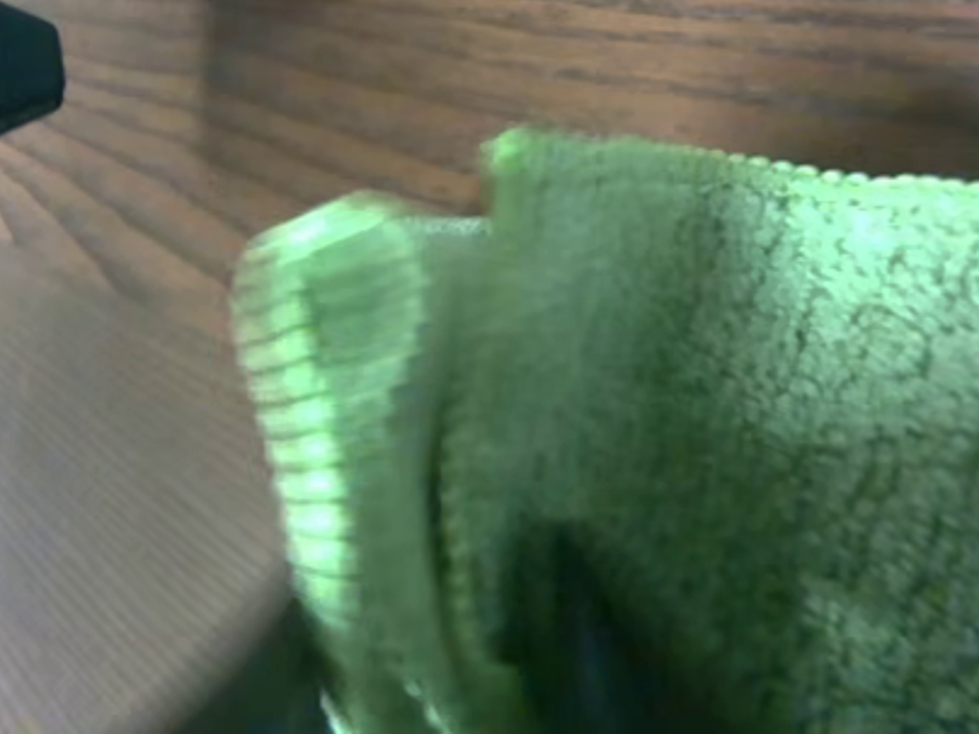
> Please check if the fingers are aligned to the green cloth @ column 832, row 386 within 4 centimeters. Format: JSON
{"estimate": false}
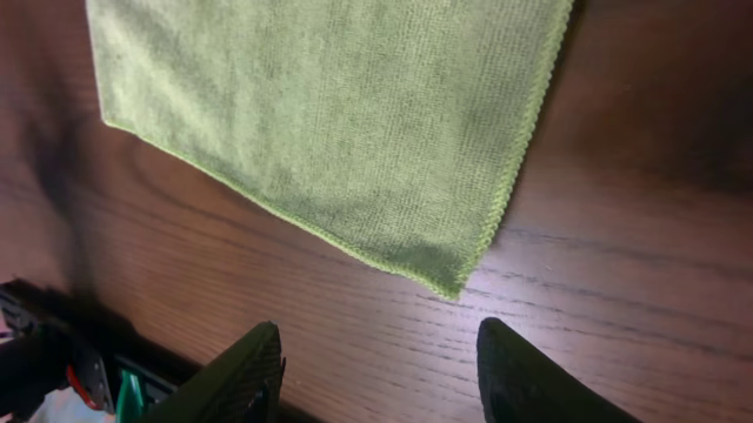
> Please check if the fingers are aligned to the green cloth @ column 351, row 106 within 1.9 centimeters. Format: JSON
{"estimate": false}
